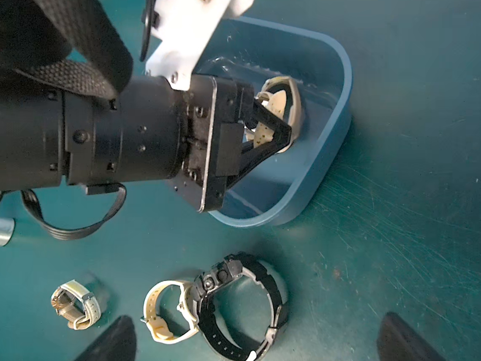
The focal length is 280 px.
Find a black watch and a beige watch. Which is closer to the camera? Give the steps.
Black watch: at (239, 265), depth ~ 23.4 cm
Beige watch: at (158, 326), depth ~ 29.2 cm
Comparison: 23.4 < 29.2
Answer: black watch
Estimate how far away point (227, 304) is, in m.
0.273
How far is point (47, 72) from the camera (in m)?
0.106
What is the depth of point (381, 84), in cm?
26.6
